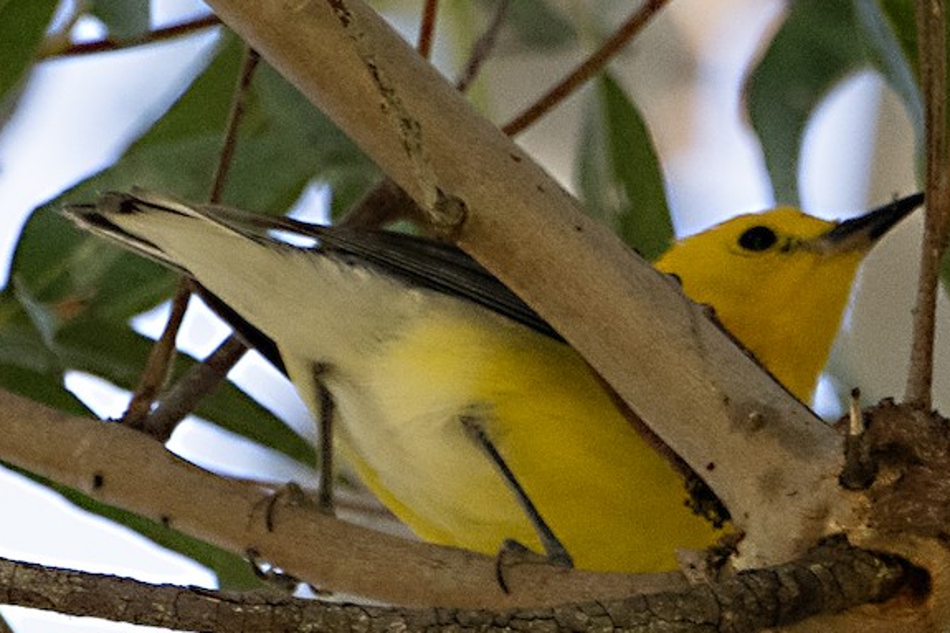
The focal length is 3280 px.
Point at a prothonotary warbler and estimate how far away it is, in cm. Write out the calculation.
Position in the image: (496, 366)
Edge pixels: (73, 217), (805, 395)
Size in the image = sqrt((805 - 73)^2 + (395 - 217)^2) = 753 px
Physical size: about 13.3 cm
Depth = focal length * physical size / size in the image = 3280 * 13.3 / 753 = 57.9 cm
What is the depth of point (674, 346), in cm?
39.6
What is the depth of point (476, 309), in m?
0.58
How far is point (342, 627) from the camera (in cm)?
36.3
